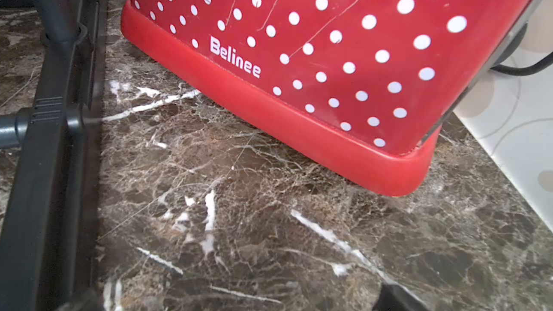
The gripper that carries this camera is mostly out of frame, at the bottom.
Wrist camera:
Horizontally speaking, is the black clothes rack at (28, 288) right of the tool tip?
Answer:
no
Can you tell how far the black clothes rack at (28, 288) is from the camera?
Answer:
0.116 m
